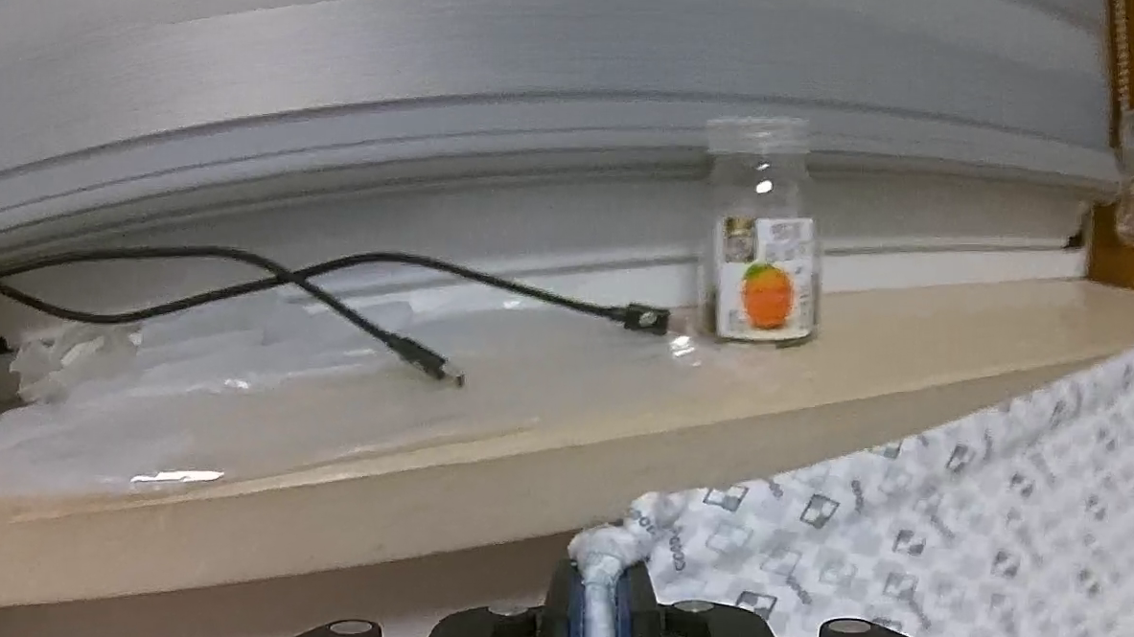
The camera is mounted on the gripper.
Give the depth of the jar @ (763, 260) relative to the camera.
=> 10.2 in
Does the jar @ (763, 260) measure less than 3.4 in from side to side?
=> Yes
